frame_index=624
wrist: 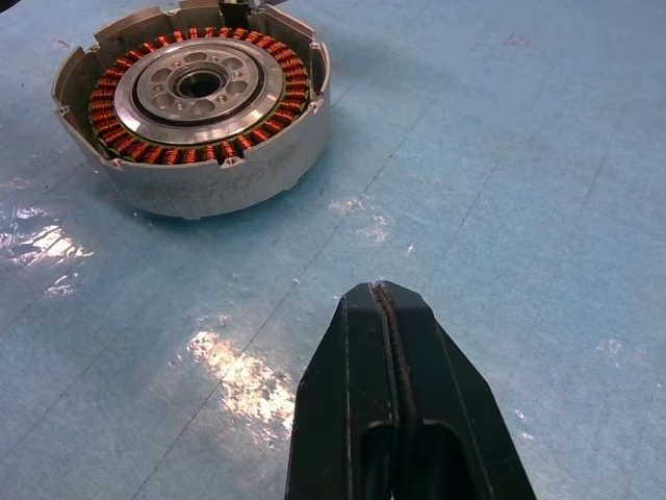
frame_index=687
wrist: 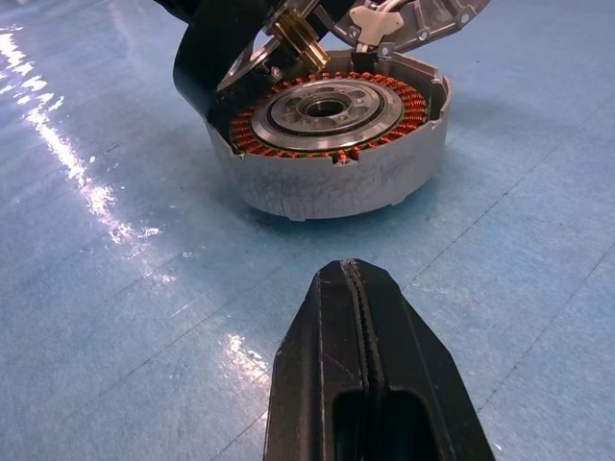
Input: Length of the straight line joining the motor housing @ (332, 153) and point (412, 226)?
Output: 4.2 cm.
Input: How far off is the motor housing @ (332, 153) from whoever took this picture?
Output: 13.0 cm.
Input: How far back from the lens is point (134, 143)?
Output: 21.4 cm.
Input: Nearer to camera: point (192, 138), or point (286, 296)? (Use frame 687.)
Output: Point (286, 296).
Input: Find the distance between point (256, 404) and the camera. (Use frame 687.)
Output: 10.7 cm.
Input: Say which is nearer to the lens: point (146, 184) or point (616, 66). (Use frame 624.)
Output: Point (146, 184).
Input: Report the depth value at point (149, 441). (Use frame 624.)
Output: 11.9 cm.
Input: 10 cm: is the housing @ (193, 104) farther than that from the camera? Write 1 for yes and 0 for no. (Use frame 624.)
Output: 1
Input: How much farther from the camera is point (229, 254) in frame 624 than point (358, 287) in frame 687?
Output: 6.8 cm.
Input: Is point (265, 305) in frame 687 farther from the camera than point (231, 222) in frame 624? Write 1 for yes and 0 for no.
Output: 0
